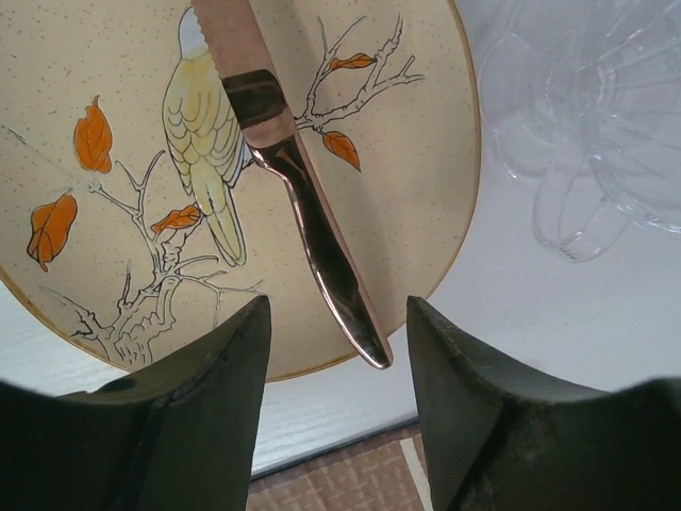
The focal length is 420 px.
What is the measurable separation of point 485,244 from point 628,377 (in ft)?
0.449

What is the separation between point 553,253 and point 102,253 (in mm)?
220

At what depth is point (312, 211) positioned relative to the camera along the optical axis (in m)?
0.163

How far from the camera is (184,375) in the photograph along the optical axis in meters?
0.081

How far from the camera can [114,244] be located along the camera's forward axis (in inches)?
6.94

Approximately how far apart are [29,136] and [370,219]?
0.459ft

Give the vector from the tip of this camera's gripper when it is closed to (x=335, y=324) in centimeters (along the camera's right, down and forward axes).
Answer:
(-0.2, 1.3, 4.3)

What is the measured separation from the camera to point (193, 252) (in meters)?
0.184

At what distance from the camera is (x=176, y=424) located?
65 mm

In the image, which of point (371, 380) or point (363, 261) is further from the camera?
point (371, 380)

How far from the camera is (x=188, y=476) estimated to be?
71mm

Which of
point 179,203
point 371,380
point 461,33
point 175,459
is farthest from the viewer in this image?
point 371,380

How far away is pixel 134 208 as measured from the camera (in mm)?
175

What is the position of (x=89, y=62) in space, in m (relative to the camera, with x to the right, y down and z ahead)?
(-0.097, -0.074, 0.157)

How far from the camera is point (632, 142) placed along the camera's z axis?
0.210 meters

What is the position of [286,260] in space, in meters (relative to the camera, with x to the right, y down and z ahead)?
(-0.026, 0.002, 0.190)

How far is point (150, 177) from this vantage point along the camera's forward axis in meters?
0.173

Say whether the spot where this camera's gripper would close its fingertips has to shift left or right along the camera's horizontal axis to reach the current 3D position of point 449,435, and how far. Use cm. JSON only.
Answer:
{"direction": "right", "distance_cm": 2.6}

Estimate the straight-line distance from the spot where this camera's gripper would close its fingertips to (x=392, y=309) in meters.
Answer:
0.049

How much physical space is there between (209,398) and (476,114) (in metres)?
0.145

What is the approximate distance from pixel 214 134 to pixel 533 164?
15.2cm

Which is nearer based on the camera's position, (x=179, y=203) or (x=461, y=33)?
(x=461, y=33)

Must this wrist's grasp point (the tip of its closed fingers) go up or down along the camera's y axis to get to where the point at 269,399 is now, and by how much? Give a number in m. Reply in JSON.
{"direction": "down", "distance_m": 0.058}

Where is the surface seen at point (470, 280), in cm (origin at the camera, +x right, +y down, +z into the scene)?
(6.7, 1.3, 21.7)

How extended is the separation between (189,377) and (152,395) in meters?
0.014

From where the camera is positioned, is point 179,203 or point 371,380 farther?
point 371,380

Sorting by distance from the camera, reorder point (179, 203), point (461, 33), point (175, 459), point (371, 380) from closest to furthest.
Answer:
point (175, 459)
point (461, 33)
point (179, 203)
point (371, 380)
